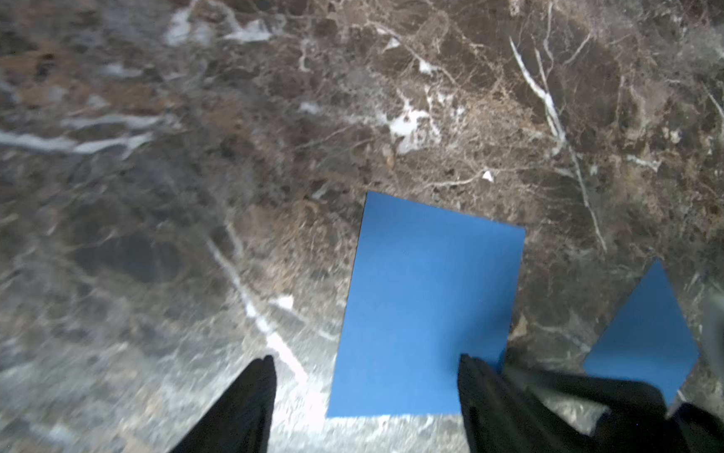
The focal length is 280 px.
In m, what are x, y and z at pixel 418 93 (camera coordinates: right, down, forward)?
(0.033, -0.072, 0.158)

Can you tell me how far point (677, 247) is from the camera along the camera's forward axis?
0.249m

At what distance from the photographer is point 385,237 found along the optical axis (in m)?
0.159

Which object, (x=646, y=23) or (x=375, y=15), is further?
(x=646, y=23)

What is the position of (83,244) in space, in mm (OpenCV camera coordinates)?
(-114, 7, 118)

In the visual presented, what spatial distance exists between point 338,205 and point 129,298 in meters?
0.099

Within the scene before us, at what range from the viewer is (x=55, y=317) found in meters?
0.118

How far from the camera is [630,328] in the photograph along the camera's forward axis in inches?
9.26

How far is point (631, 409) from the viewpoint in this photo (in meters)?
0.147

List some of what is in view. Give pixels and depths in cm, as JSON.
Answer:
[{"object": "blue rectangle", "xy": [427, 307], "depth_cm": 17.1}]

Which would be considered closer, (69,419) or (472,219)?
(69,419)

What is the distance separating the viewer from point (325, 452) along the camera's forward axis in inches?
6.22

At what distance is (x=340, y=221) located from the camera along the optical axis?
0.150m

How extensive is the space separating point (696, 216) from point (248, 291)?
390mm

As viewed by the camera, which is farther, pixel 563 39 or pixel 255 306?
pixel 563 39

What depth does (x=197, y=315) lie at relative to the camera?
133 millimetres

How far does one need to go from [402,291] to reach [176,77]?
0.490 ft

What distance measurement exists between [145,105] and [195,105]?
0.063ft
